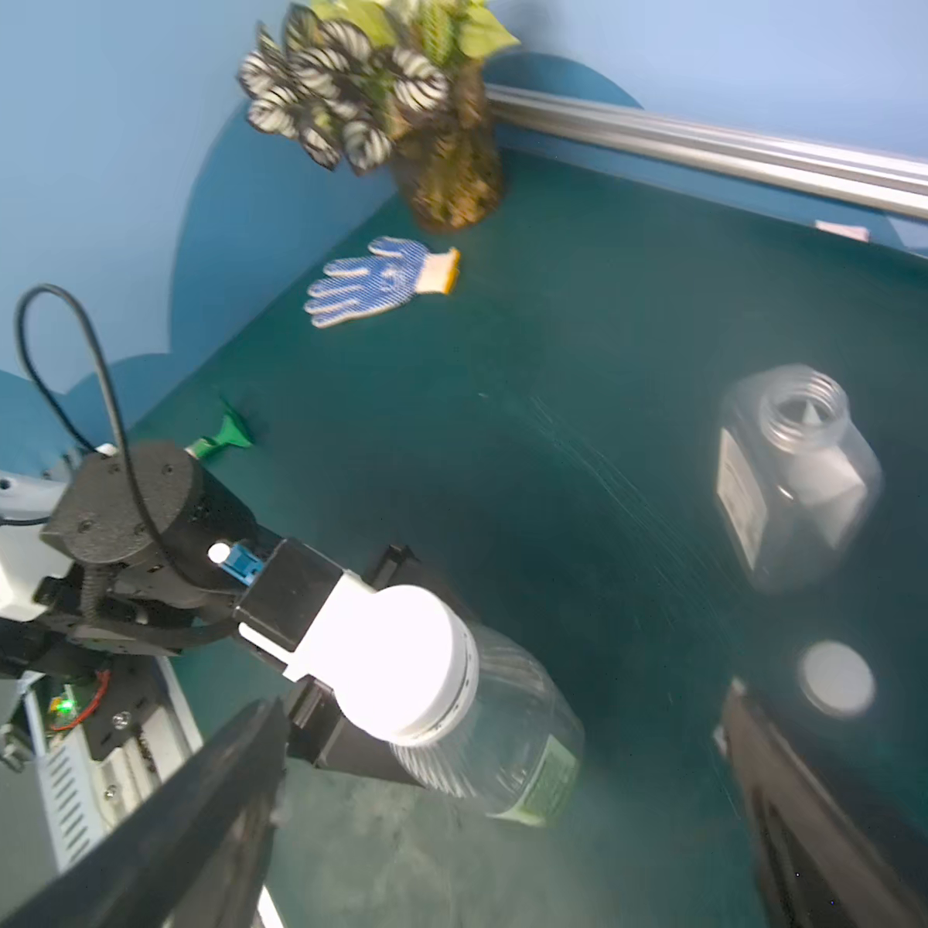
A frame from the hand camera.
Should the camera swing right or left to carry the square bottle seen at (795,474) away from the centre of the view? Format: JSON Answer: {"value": "left"}
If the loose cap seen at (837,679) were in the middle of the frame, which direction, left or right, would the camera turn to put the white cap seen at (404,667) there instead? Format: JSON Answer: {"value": "left"}
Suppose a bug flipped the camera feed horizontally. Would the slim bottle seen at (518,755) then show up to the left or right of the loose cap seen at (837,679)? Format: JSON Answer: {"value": "right"}
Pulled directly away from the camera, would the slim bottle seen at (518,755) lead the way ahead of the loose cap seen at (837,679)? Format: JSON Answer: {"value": "no"}
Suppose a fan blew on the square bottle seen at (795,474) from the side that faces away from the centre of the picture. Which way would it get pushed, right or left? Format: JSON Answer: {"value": "left"}
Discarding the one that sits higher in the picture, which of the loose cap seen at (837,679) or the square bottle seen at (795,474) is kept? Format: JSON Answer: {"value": "the loose cap"}
